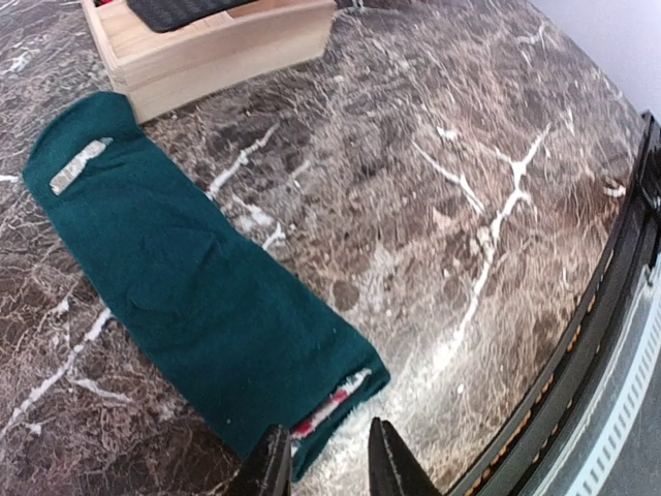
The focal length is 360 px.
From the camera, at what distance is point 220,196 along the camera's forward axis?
200mm

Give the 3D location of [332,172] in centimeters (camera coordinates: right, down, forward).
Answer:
(0.6, -4.9, 22.0)

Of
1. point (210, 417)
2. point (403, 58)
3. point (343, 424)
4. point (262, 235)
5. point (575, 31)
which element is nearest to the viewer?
point (210, 417)

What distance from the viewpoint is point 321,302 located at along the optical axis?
0.600 feet

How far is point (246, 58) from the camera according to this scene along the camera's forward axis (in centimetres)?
21.5

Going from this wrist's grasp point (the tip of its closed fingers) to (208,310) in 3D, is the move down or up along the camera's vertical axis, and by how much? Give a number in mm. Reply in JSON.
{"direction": "up", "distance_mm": 22}

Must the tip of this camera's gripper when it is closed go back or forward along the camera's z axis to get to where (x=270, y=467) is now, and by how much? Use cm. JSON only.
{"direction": "back", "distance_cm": 2.5}

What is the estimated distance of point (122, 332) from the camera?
0.162m

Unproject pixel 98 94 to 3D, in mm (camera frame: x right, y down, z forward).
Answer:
(-134, -93, 170)

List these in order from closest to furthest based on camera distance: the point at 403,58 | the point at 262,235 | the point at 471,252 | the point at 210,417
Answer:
1. the point at 210,417
2. the point at 262,235
3. the point at 471,252
4. the point at 403,58

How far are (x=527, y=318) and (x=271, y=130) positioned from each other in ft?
0.703

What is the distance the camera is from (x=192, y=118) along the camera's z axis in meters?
0.215

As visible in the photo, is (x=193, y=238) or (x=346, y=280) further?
(x=346, y=280)

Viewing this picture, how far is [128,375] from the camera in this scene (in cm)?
15.5

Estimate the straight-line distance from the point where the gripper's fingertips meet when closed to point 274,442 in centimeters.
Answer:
2.1

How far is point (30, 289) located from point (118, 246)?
0.211 ft

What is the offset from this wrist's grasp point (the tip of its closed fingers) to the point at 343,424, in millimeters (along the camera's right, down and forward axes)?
(9, 39, 78)

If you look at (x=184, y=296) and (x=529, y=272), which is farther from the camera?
(x=529, y=272)

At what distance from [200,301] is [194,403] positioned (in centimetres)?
5.0

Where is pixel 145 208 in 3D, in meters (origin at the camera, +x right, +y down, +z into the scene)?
(-0.098, -0.023, 0.179)

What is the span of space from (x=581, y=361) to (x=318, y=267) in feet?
0.697

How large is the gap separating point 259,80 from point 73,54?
6.74 inches

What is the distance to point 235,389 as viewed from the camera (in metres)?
0.155

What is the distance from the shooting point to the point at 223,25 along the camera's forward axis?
180mm

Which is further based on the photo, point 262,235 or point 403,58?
point 403,58

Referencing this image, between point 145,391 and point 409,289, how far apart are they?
6.14 inches

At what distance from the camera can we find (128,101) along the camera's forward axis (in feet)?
0.578
